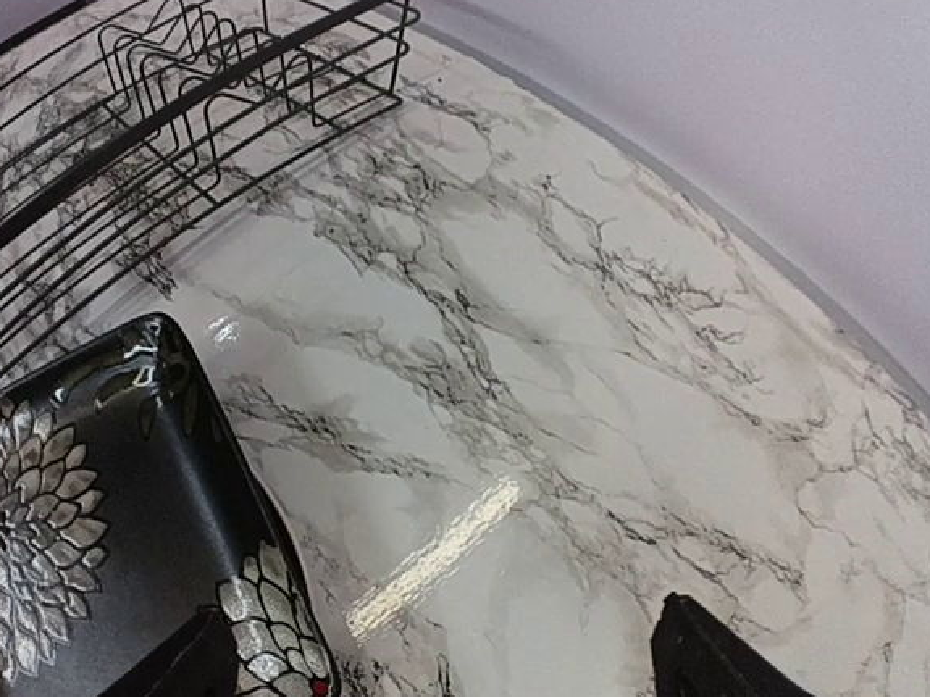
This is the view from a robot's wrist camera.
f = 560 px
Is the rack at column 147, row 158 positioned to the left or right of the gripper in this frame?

Looks like left.

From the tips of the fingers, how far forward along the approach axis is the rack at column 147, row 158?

34.6 centimeters forward.

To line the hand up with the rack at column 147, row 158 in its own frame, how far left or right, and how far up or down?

Move the gripper 22.5 centimeters left and 6.1 centimeters up.

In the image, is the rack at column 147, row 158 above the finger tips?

Yes.

